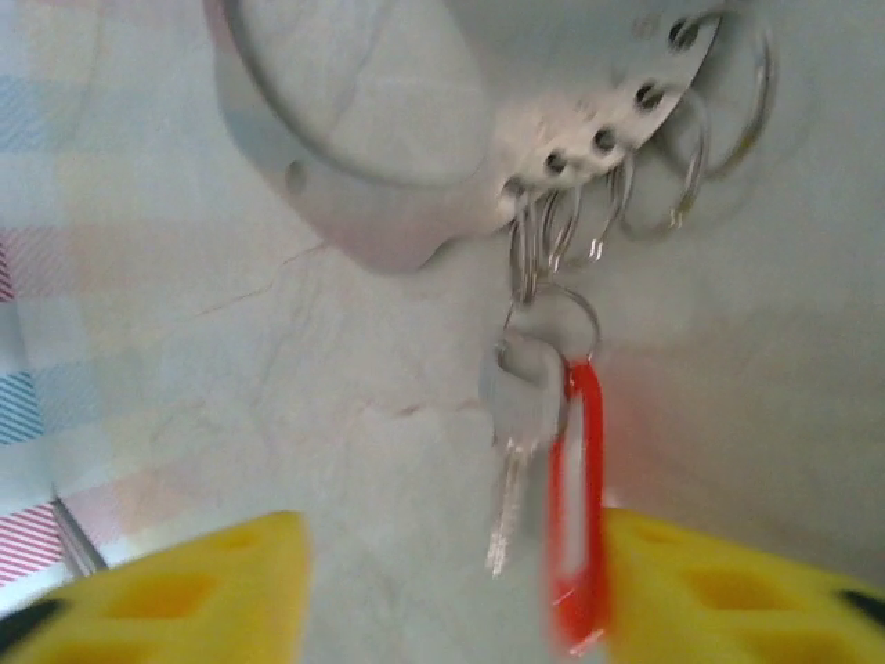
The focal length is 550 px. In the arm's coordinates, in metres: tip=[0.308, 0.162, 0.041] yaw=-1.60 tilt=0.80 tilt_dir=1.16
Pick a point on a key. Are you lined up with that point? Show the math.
Key: at (515, 408)
Where the gripper would land if lowered straight down: (547, 477)
Offset right in the picture ~ -0.008 m
Offset up in the picture ~ 0.014 m
Picture right, in the arm's axes = (cos(yaw), sin(yaw)) = (cos(-1.60), sin(-1.60)) = (-0.029, -1.000)
Picture up, in the arm's axes = (-sin(yaw), cos(yaw)) = (1.000, -0.029)
Move = offset right * picture right + offset up * picture up = -0.008 * (-0.029, -1.000) + 0.014 * (1.000, -0.029) = (0.014, 0.008) m
New position = tip + move = (0.308, 0.162) + (0.014, 0.008) = (0.322, 0.170) m
Distance to move = sqrt(0.014**2 + 0.008**2) = 0.016 m
Lined up (within 0.02 m)? 0.016 < 0.02, so yes
